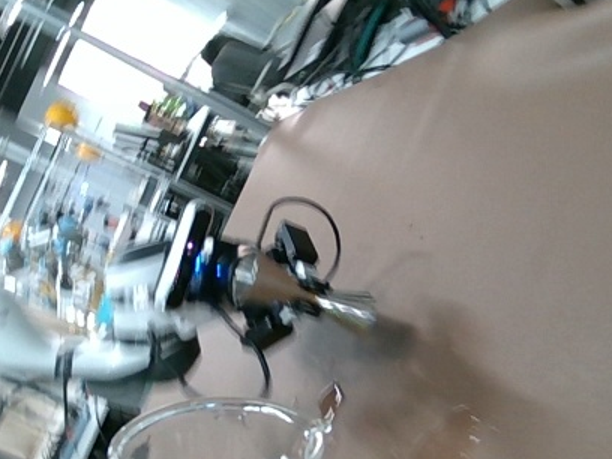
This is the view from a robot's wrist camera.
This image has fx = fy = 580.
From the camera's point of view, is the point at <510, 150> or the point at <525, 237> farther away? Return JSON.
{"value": "point at <510, 150>"}
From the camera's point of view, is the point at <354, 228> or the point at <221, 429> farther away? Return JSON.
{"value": "point at <354, 228>"}
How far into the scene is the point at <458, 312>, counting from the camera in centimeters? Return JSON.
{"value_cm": 51.2}
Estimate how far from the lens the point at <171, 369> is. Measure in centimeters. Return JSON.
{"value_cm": 53.7}
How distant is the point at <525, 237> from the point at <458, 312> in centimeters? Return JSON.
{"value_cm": 8.5}
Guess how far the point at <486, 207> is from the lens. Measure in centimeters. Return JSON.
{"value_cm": 55.0}
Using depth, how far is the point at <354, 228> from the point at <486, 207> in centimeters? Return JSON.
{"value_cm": 27.5}
